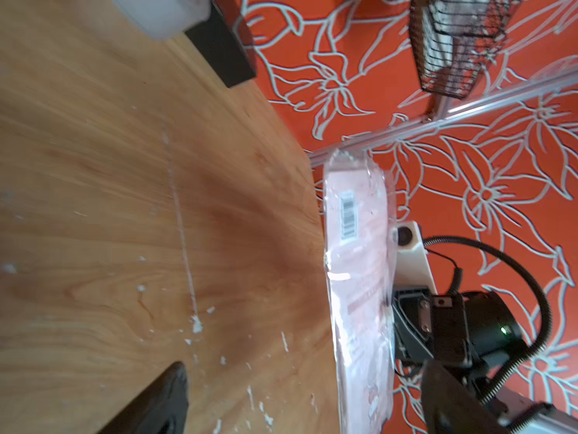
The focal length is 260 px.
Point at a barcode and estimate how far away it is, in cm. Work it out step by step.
Position in the image: (348, 216)
Edge pixels: (348, 192), (349, 239)
Size in pixels = sqrt((349 - 348)^2 + (239 - 192)^2) = 47 px
Physical size ≈ 2.6 cm
Depth = focal length * physical size / size in pixels = 260 * 2.6 / 47 = 14.4 cm
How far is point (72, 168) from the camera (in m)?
0.15
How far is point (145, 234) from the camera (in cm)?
18.2
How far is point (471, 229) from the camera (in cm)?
71.5
